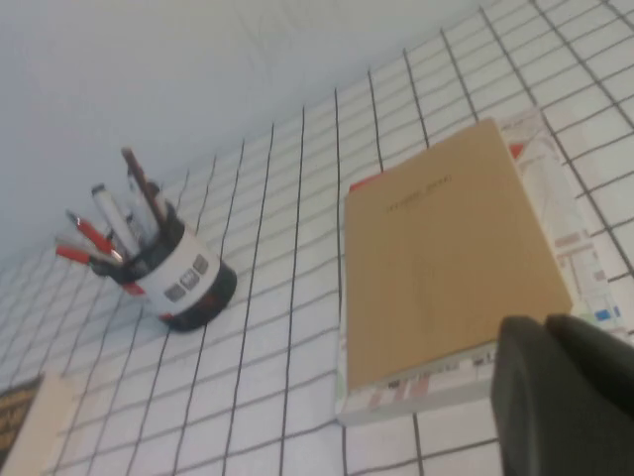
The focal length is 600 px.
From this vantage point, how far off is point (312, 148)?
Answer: around 68.8cm
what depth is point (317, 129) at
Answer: around 71.3cm
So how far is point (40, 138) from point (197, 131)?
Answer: around 21.8cm
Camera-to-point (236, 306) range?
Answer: around 54.7cm
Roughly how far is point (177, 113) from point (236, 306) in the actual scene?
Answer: around 36.2cm
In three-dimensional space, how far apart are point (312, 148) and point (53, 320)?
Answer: around 38.7cm
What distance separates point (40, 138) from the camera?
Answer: around 83.0cm
